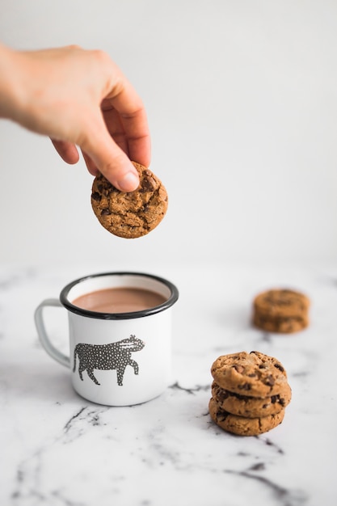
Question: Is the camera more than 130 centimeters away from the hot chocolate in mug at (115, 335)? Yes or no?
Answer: No

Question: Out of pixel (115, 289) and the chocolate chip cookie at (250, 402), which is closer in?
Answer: chocolate chip cookie at (250, 402)

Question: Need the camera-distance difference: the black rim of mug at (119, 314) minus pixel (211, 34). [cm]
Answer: -26.5

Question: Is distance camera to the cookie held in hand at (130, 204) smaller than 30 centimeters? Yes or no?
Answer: No

